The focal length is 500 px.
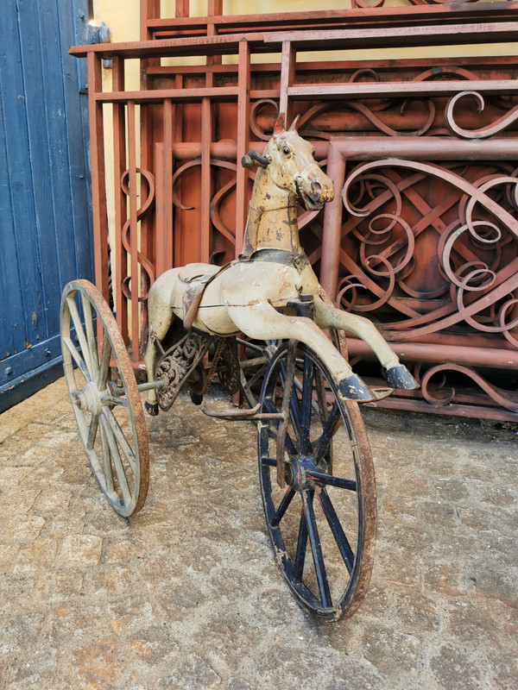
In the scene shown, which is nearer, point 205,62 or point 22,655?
point 22,655

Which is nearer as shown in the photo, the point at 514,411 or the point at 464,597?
the point at 464,597

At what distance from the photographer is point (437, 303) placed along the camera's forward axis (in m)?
2.80

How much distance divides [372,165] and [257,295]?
125cm

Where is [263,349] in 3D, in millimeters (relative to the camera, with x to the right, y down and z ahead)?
(23, 23, 2455)

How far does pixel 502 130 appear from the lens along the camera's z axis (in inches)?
103

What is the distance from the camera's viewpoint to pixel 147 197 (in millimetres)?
3084

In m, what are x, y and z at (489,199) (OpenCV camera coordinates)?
(1.13, -0.71, 2.46)

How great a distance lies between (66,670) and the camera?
1.43 meters

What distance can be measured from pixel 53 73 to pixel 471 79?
2513 millimetres

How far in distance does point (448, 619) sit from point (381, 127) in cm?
226

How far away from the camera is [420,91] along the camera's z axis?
94.7 inches

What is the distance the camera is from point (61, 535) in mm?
1965

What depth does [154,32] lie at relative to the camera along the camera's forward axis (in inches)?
116

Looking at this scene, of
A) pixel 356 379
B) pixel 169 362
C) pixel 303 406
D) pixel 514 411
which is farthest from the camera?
pixel 514 411

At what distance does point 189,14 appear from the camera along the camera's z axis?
9.98ft

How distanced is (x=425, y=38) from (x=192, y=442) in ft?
7.50

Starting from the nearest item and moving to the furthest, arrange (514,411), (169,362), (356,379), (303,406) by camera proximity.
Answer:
(356,379) < (303,406) < (169,362) < (514,411)

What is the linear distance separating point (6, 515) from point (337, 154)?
2243 mm

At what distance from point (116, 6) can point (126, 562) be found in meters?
3.28

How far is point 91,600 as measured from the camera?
1672 mm

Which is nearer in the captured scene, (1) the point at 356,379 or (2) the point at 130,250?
(1) the point at 356,379

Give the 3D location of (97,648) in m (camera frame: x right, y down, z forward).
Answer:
(-0.48, 0.91, 1.50)
